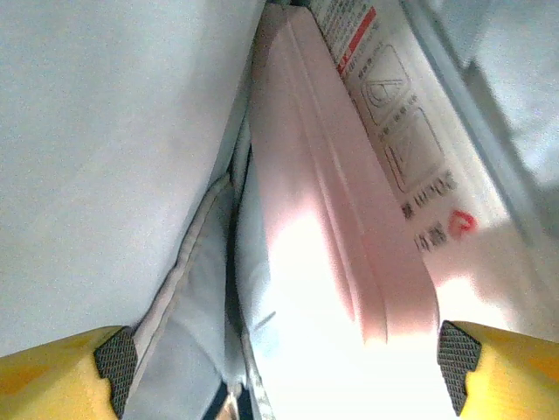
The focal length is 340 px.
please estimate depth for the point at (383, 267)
approx. 0.105m
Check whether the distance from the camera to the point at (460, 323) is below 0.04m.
no
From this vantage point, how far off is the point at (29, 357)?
approx. 0.072m
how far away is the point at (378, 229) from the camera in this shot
approx. 0.112m
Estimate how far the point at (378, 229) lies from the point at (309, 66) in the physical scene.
approx. 0.083m
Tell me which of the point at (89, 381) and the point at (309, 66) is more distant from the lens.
the point at (309, 66)
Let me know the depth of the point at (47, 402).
approx. 0.061m
